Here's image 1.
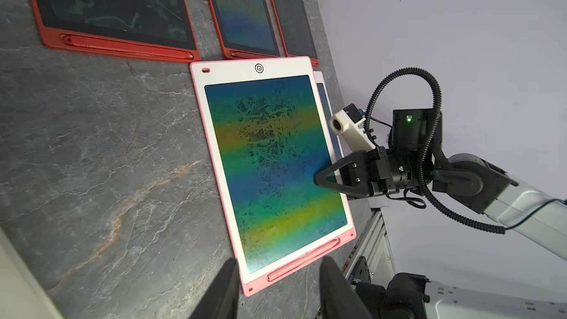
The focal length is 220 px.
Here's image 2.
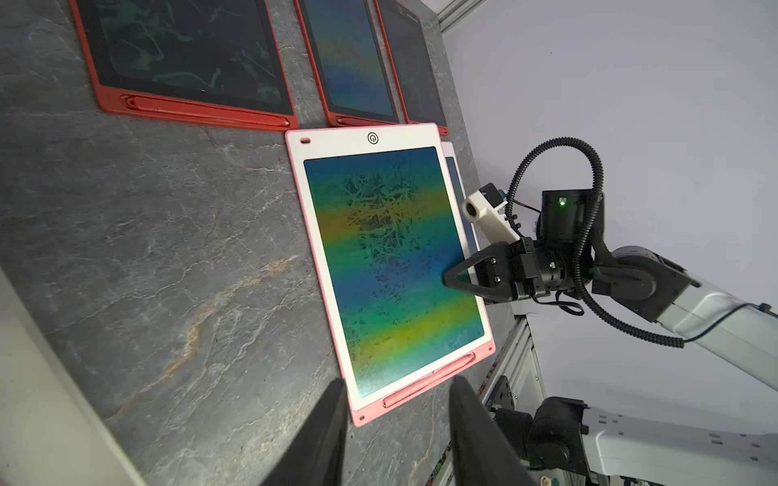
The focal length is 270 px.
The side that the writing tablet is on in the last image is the left.
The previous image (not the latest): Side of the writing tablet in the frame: left.
